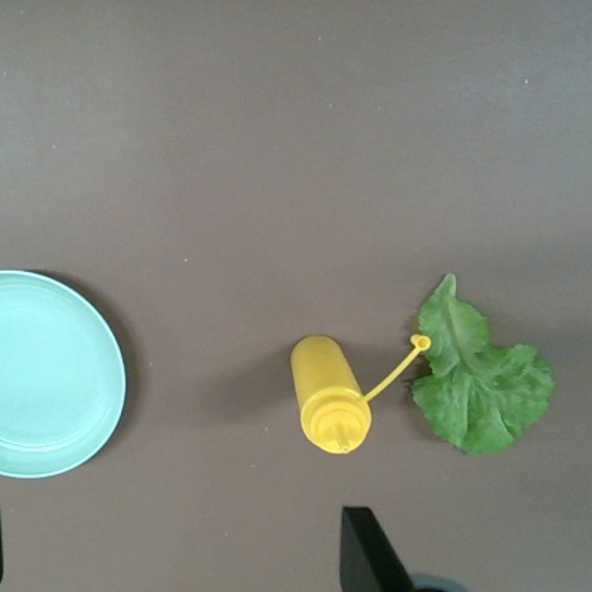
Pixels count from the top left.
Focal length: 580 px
Making a two-panel strip of the yellow squeeze bottle at (335, 407) and the leaf arranged as they are in the photo, which panel goes on the left, the yellow squeeze bottle at (335, 407) or the leaf?
The yellow squeeze bottle.
Splitting the picture with one vertical line so the yellow squeeze bottle at (335, 407) and the leaf land on different sides, which side gets the yellow squeeze bottle at (335, 407): right or left?
Left.
